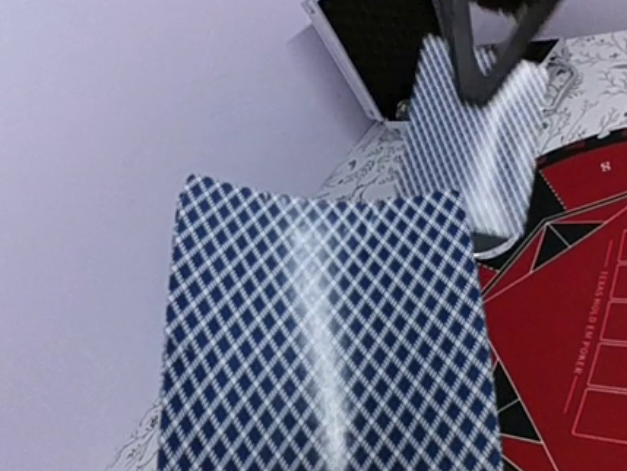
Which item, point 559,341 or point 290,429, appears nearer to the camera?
point 290,429

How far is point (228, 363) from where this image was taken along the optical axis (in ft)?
0.276

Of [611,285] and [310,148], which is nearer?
[611,285]

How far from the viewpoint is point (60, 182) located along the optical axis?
20.12 inches

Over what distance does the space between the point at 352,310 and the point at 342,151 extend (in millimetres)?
692

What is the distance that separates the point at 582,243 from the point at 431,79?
249 millimetres

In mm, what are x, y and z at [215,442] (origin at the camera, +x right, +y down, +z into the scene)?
(-16, 34, 76)

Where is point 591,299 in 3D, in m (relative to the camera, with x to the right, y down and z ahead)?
(0.213, 0.050, 0.341)

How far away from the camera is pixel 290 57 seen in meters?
0.698

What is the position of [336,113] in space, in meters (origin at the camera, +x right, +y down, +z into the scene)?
(0.036, -0.190, 0.759)

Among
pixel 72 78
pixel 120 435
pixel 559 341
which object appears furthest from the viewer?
pixel 120 435

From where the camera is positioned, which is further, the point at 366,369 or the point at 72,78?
the point at 72,78

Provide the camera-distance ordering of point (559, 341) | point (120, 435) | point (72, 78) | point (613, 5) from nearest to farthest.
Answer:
point (559, 341)
point (72, 78)
point (120, 435)
point (613, 5)

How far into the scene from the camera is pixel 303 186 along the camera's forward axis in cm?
72.6

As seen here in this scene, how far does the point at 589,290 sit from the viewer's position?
0.347 metres

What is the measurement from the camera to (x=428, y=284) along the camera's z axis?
9.4 cm

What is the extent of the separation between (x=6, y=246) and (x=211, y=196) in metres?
0.491

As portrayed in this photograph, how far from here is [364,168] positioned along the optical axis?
0.705 m

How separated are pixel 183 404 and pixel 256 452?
0.048 ft

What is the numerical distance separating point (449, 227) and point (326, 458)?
5.2 centimetres

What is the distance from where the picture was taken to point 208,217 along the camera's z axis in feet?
0.321

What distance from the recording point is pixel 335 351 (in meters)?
0.088

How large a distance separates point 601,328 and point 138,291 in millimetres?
495
